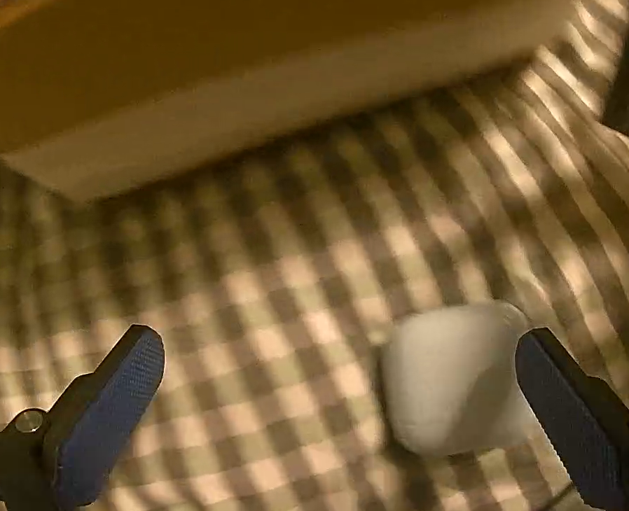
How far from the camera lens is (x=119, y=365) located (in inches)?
3.59

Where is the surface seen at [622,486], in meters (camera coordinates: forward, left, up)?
(0.056, -0.055, -0.045)

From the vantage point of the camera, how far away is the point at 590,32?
16.7 cm

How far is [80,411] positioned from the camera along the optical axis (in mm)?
76

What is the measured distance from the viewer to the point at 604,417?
69 millimetres

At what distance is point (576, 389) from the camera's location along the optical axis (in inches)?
3.12

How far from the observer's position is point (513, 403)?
11.7 cm

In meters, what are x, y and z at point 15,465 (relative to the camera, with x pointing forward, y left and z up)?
(0.058, 0.054, -0.040)

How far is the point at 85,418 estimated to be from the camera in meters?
0.075

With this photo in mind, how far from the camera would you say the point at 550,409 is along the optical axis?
0.291 ft

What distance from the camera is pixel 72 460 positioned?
68mm

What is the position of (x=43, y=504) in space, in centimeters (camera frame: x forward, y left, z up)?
(5.2, 4.4, -4.2)
